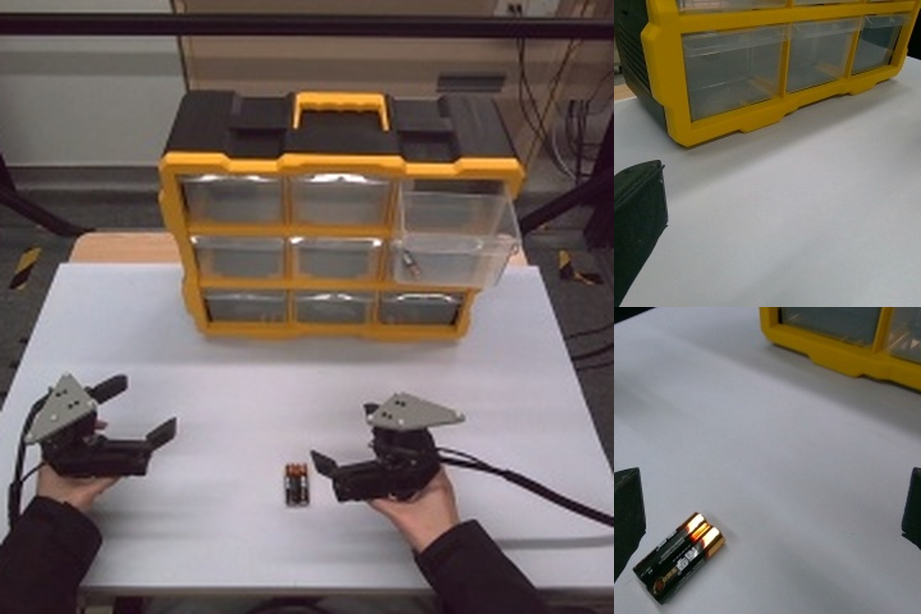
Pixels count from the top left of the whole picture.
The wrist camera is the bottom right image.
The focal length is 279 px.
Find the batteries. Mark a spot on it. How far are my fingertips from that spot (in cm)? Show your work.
Where the fingertips would meet: pixel (770, 476), depth: about 11.2 cm
Batteries: pixel (679, 555), depth: about 15.7 cm
Ahead = object depth - fingertip depth = 15.7 - 11.2 = 4.5 cm
Right of the fingertips: about -4.7 cm
Down from the fingertips: about 4.7 cm
Distance = sqrt(ahead^2 + right^2 + down^2) = sqrt(4.5^2 + (-4.7)^2 + 4.7^2) = 8.0 cm
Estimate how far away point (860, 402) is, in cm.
24.3
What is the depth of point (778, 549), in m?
0.163
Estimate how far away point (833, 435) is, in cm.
22.0
